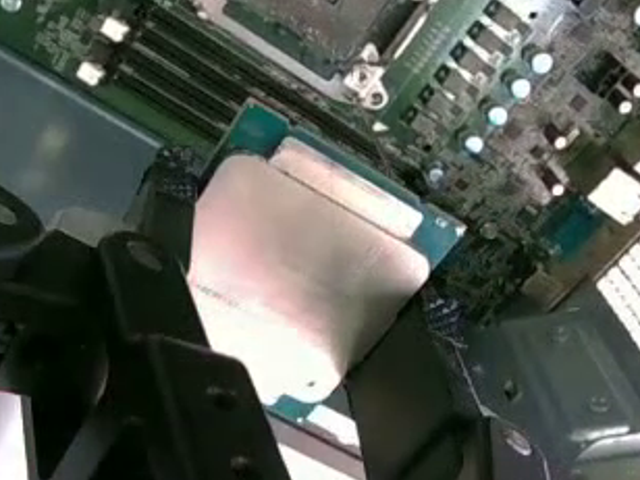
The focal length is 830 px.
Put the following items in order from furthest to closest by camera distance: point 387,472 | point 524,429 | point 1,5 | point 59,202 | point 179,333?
point 59,202
point 1,5
point 524,429
point 387,472
point 179,333

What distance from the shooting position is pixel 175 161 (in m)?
0.14

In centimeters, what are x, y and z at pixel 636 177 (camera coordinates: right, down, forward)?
(12.7, -2.4, 35.2)

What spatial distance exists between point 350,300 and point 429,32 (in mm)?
221

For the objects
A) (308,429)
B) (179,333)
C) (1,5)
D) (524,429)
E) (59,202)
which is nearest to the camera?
(179,333)

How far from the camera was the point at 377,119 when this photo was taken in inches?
14.21

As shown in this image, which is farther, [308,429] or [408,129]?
[408,129]

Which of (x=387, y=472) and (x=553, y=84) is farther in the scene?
(x=553, y=84)

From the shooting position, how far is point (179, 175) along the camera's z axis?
5.47 inches

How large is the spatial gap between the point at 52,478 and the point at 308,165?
6.7 cm

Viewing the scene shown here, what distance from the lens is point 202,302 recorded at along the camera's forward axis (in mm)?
146

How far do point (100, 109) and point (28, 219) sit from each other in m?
0.25

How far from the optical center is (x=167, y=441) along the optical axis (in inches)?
3.01

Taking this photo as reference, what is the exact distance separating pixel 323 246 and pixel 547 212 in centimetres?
26.5

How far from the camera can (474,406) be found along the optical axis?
0.13m

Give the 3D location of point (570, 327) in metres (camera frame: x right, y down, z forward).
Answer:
(0.101, 0.036, 0.345)

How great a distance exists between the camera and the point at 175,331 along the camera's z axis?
0.10 meters

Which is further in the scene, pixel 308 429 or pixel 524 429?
pixel 524 429

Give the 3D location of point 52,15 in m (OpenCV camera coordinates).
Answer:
(-0.107, -0.089, 0.329)

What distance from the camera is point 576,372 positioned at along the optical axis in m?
0.32

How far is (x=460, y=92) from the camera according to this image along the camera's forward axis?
13.82 inches

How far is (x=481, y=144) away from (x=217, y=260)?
0.24 m
